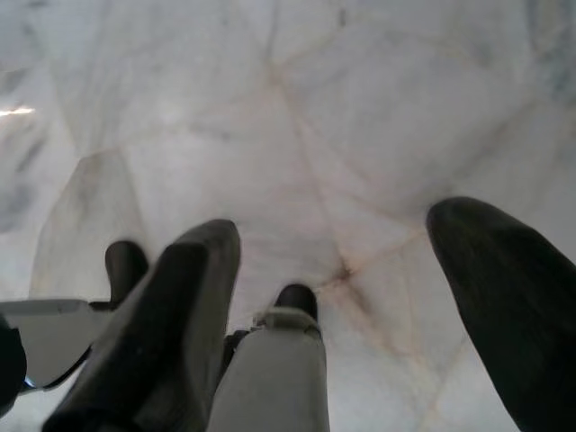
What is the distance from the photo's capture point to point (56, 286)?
25.83 inches

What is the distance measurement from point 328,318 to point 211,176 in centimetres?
31.9

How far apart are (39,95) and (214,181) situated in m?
0.381

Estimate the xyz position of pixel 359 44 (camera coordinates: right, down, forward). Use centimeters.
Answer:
(13.6, -29.1, 63.6)

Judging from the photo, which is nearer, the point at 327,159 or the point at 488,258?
the point at 488,258

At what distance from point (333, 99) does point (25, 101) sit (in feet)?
1.901

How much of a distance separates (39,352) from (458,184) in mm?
617

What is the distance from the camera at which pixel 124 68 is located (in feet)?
2.209

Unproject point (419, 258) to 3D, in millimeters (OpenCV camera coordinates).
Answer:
(229, 83, 600)

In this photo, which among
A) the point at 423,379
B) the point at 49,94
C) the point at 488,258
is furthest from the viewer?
the point at 49,94

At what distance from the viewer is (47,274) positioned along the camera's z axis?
2.163ft

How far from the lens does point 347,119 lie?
62.8 cm

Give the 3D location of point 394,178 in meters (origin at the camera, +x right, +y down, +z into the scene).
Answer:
(0.190, -0.052, 0.614)

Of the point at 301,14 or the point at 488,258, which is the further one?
the point at 301,14

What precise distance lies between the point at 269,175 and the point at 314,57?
22.7 centimetres

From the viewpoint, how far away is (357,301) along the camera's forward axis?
0.604 m

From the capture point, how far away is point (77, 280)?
65.3 cm

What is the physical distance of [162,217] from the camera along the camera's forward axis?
64.6 centimetres

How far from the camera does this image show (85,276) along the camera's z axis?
2.137 feet

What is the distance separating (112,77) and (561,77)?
0.794 metres

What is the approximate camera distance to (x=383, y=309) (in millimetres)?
599

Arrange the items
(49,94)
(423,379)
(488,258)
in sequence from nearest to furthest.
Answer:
(488,258), (423,379), (49,94)
